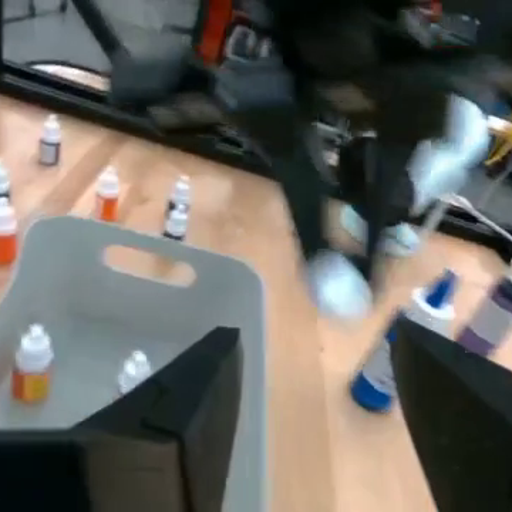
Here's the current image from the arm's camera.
Is the white cap at [36, 350] within a 40 centimetres straight-line reach from the fingertips of the gripper?
A) No B) Yes
=> B
which way should the gripper go, right or left, to line up with the orange bottle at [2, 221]?
A) left B) right
=> A
Against the orange bottle, is the white cap at [36, 350] down or up in the picture?
A) down B) up
=> A
